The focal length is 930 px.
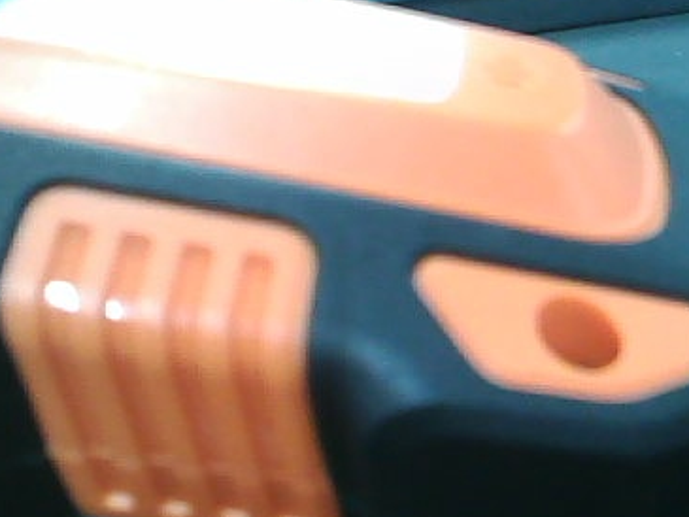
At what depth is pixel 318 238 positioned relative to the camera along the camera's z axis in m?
0.068

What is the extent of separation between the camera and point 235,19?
0.087 metres

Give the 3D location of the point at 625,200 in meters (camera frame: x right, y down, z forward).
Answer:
(0.022, -0.005, 0.073)

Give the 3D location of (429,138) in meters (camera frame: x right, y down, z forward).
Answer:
(0.007, -0.010, 0.074)

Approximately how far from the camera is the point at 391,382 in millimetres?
62

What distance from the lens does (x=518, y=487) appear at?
72mm

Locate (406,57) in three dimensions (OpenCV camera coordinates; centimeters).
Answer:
(0.6, -1.8, 8.4)

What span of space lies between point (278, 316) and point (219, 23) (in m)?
0.034

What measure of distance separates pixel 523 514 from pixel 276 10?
0.170 ft

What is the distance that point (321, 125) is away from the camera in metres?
0.074

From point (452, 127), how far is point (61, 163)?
0.030 metres

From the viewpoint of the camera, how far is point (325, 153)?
0.072 meters

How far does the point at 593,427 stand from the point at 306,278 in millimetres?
28

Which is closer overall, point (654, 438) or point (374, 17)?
point (654, 438)

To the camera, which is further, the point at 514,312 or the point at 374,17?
the point at 374,17

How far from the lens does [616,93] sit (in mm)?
87

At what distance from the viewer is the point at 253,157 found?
71mm

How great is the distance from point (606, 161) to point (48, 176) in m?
0.043

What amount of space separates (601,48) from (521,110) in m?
0.618

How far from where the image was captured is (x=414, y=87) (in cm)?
7.9
